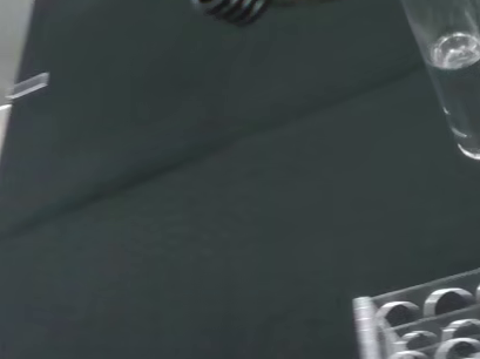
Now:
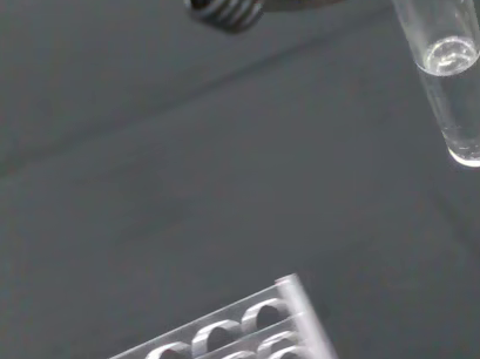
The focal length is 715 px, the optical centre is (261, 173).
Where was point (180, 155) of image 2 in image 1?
out of view
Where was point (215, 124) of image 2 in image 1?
out of view
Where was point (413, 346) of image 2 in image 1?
out of view
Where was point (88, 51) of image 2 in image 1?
out of view
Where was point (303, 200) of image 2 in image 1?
out of view
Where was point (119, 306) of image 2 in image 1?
out of view
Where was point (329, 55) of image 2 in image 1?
out of view
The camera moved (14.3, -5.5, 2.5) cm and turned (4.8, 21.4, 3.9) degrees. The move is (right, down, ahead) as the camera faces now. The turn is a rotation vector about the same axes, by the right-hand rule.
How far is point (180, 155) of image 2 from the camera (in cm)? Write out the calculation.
In image 1: out of view, so can't triangulate
Depth by eye ≈ 47.1 cm
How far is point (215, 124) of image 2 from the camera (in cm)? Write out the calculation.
In image 1: out of view, so can't triangulate
Depth by eye ≈ 48.1 cm
